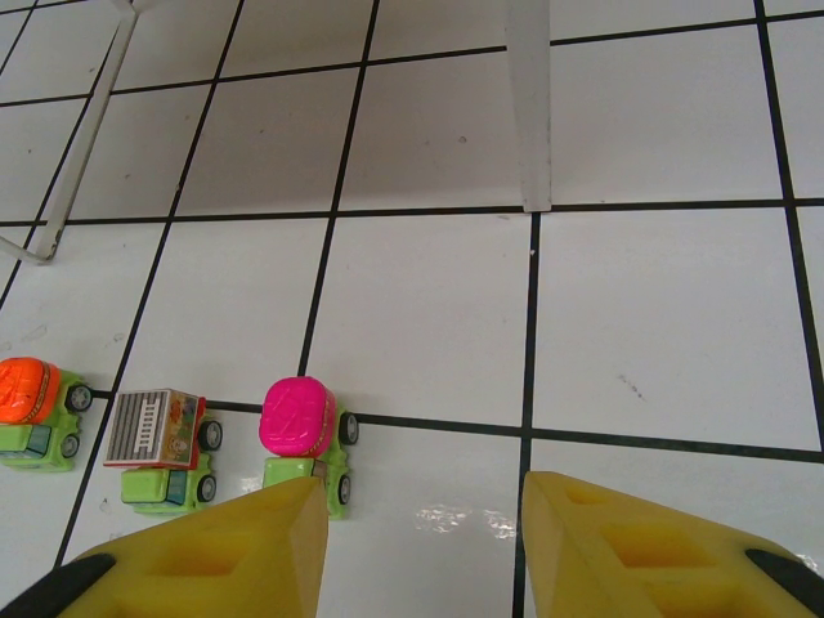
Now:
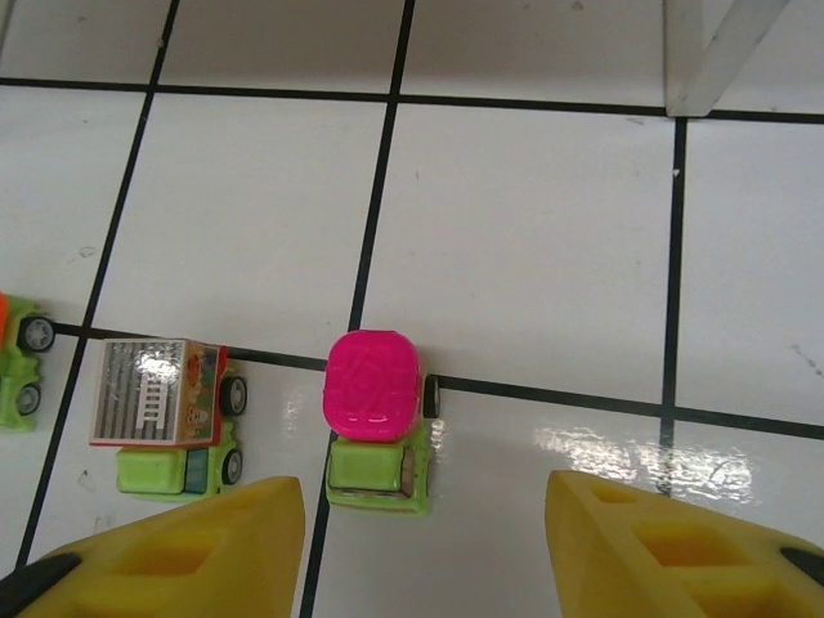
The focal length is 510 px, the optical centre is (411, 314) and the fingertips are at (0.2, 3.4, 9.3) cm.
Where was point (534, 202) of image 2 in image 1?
[430, 281]
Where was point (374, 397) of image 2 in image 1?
[289, 421]
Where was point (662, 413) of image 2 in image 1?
[522, 434]
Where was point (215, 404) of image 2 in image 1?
[194, 439]
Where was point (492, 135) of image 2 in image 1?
[401, 235]
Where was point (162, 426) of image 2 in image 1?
[151, 450]
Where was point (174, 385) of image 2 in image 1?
[160, 420]
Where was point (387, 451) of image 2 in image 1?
[301, 462]
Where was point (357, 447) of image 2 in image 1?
[280, 460]
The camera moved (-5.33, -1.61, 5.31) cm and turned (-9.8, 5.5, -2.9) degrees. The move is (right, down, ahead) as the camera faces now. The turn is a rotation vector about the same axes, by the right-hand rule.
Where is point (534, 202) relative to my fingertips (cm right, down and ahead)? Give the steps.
In image 1: (430, 281)
Lens distortion: small
Without the rotation = (430, 281) rotated by (9.8, -5.5, 2.9) degrees = (385, 191)
Disparity in x = 385 − 534 = -149 px
Pixels from centre = 385 − 411 = -26 px
Depth = (focal length × move right − pixels from centre × move ahead) / disparity = (510 × (-5.33) − (-26) × 5.31) / (-149) = (-2718.3 − (-138.06)) / (-149) = -2580.24 / (-149) = 17.3 cm
Right of the camera = (x − centre x) × depth / focal length = (534 − 411) × 17.3 / 510 = 4.2 cm
Down from the camera = (y − centre y) × depth / focal length = (202 − 314) × 17.3 / 510 = -3.8 cm
Offset = (right, down, depth) − fingertips = (4.2, -3.8, 17.3) − (0.2, 3.4, 9.3) = (4.0, -7.2, 8.0) cm
Between the fingers? no
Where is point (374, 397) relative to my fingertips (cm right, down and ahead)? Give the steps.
In image 1: (289, 421)
Lens distortion: small
Without the rotation = (289, 421) rotated by (9.8, -5.5, 2.9) degrees = (236, 326)
Disparity in x = 236 − 374 = -138 px
Pixels from centre = 236 − 411 = -175 px
Depth = (focal length × move right − pixels from centre × move ahead) / disparity = (510 × (-5.33) − (-175) × 5.31) / (-138) = (-2718.3 − (-929.25)) / (-138) = -1789.05 / (-138) = 13.0 cm
Right of the camera = (x − centre x) × depth / focal length = (374 − 411) × 13.0 / 510 = -0.9 cm
Down from the camera = (y − centre y) × depth / focal length = (397 − 314) × 13.0 / 510 = 2.1 cm
Offset = (right, down, depth) − fingertips = (-0.9, 2.1, 13.0) − (0.2, 3.4, 9.3) = (-1.1, -1.3, 3.7) cm
Between the fingers? no
